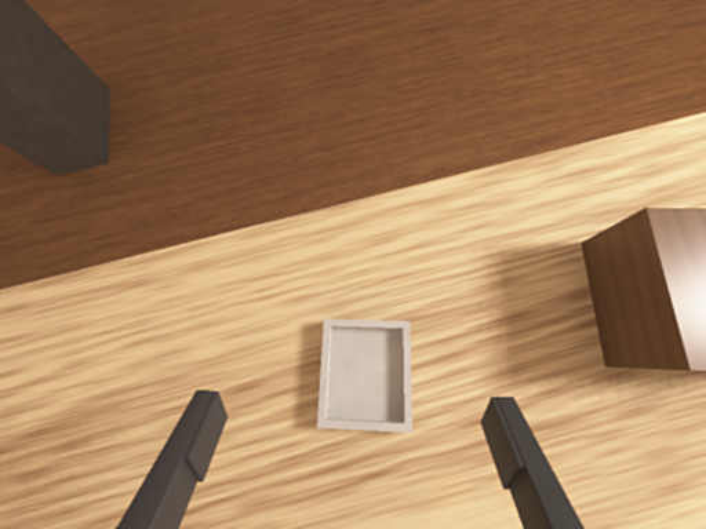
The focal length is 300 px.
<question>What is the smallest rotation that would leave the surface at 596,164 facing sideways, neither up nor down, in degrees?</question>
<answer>90°.</answer>
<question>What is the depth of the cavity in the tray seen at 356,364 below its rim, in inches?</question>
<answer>0.4 in.</answer>
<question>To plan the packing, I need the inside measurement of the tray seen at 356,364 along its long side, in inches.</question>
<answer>3.0 in.</answer>
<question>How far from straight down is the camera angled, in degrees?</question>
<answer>18°.</answer>
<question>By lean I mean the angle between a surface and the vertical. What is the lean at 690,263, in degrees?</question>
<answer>90°.</answer>
